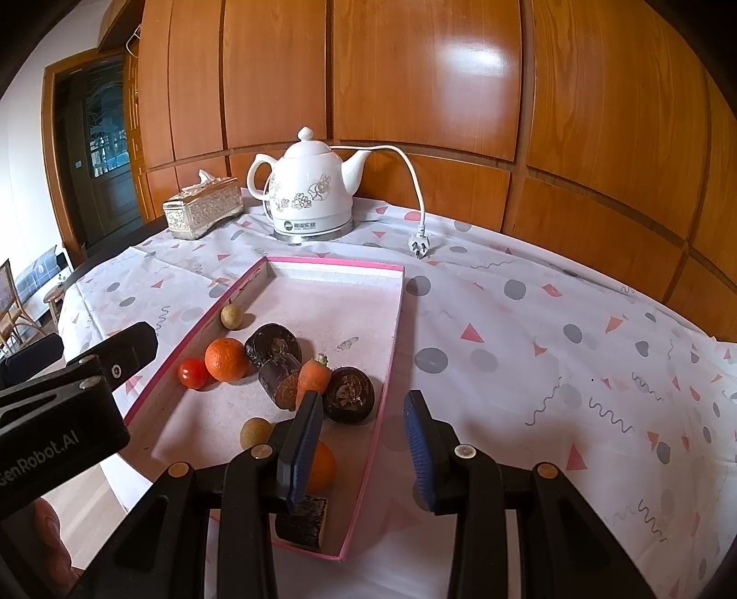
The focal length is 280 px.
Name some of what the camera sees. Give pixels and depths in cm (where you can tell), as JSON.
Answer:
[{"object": "pink-rimmed tray", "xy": [395, 318]}, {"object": "carrot", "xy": [312, 375], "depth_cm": 17.9}, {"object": "silver tissue box", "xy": [202, 209], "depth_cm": 50.2}, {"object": "red tomato", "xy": [194, 372], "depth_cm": 20.5}, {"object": "white floral kettle", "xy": [311, 186], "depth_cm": 40.0}]

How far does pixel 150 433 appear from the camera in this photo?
17.4 cm

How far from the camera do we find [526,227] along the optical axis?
1.377ft

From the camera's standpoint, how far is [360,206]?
1.718 ft

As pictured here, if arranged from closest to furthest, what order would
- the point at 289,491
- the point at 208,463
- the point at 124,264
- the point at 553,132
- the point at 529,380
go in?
the point at 289,491, the point at 208,463, the point at 529,380, the point at 553,132, the point at 124,264

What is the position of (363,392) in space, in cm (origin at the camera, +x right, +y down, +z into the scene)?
(0.1, 5.0, 19.5)

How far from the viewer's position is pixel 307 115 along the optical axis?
0.491 m

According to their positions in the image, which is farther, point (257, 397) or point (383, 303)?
point (383, 303)

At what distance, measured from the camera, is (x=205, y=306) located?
319 mm

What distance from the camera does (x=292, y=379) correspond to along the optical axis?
18.9 centimetres

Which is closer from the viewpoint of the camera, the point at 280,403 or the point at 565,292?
the point at 280,403

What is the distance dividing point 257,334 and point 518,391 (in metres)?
0.234

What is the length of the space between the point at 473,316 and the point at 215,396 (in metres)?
0.273

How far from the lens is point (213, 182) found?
0.525 m

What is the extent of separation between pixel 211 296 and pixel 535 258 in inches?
19.93

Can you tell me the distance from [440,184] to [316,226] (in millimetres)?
237

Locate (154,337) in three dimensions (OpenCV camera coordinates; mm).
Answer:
(-94, 8, 104)

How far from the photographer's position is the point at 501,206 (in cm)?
42.4
